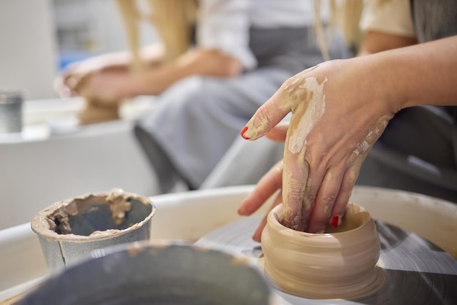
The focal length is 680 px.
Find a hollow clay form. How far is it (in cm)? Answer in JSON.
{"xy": [324, 257], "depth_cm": 59.2}
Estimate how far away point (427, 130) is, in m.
0.858
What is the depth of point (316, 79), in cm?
60.0
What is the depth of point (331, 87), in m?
0.600
